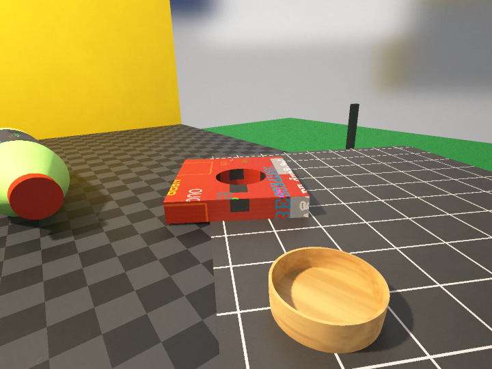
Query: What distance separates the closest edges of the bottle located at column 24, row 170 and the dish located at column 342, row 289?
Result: 0.16 metres.
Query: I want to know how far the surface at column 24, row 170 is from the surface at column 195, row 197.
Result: 0.12 metres.
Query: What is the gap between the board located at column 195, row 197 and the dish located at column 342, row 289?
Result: 0.06 metres.
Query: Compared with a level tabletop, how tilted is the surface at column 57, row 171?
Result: 72°.
